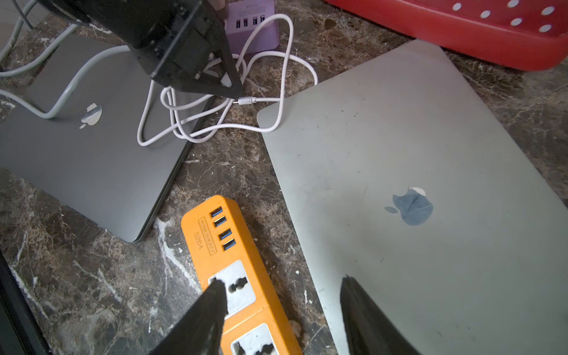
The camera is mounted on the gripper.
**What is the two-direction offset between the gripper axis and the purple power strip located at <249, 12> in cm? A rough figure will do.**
left: 4 cm, up: 15 cm

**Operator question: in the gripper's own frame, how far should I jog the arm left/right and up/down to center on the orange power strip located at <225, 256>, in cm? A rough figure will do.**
left: 5 cm, down: 5 cm

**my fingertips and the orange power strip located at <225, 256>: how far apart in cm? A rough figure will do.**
10 cm

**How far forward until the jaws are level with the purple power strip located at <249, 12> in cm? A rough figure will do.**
24 cm

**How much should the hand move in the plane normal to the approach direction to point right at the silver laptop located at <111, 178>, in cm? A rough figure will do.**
left: 21 cm, down: 2 cm

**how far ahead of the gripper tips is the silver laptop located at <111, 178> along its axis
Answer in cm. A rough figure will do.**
15 cm

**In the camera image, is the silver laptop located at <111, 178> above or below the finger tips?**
above

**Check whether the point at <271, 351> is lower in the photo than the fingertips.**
yes

